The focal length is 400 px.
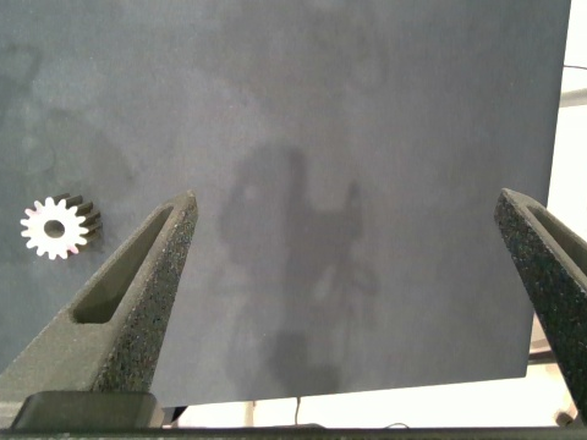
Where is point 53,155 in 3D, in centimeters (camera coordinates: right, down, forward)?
(-20.0, -5.3, 33.7)

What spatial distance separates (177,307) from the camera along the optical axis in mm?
372

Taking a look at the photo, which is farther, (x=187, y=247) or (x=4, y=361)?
(x=4, y=361)

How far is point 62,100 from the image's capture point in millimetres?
329

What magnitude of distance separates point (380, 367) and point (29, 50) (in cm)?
42.1

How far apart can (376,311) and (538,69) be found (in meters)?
0.276

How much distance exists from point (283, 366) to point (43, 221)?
24.6 centimetres

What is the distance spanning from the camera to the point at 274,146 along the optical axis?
1.153 feet

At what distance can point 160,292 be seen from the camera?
10.0 cm

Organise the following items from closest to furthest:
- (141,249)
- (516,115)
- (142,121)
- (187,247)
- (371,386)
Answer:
(141,249) → (187,247) → (142,121) → (516,115) → (371,386)

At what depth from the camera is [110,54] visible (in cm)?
32.6

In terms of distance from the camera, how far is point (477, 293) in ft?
1.303

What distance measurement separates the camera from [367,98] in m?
0.350

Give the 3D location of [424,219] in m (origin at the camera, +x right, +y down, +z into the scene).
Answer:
(0.127, -0.001, 0.377)

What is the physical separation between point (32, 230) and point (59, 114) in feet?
0.317

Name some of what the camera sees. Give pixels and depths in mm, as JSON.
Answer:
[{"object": "larger gear", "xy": [58, 227], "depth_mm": 329}]

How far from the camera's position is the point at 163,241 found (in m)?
0.103
